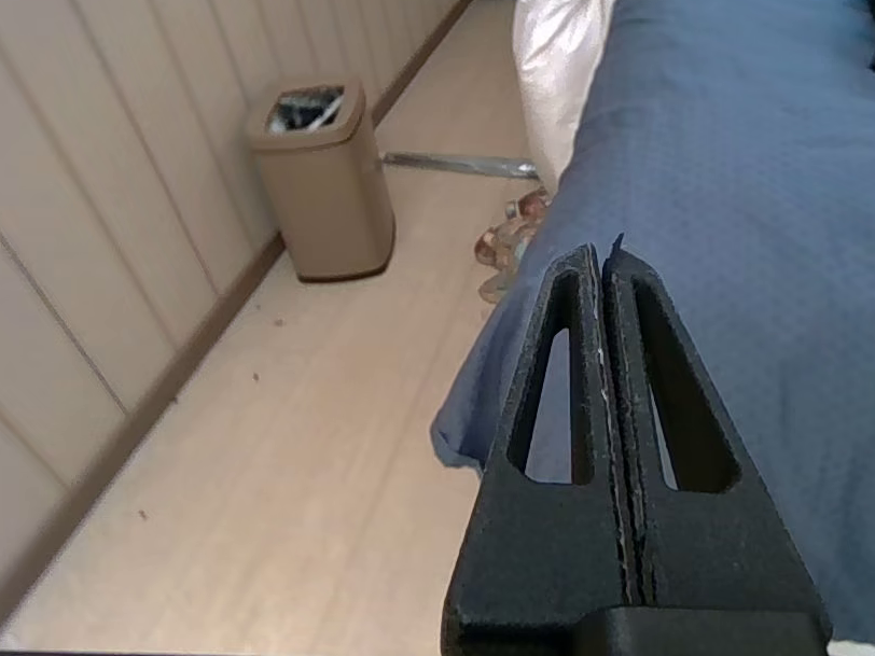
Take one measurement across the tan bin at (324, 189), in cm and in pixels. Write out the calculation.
Actual size ≈ 39.2 cm
Endpoints: (296, 81), (347, 278)
Apparent size = √((347 − 296)² + (278 − 81)²) = 203 px
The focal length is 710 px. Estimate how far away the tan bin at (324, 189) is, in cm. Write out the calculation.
Distance from the camera = focal length × actual size / apparent size = 710 × 39.2 / 203 = 137.1 cm
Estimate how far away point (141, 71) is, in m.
1.084
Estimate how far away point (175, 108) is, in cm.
115.9
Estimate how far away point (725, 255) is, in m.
0.325
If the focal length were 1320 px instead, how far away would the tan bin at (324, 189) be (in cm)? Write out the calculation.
Distance from the camera = focal length × actual size / apparent size = 1320 × 39.2 / 203 = 254.9 cm
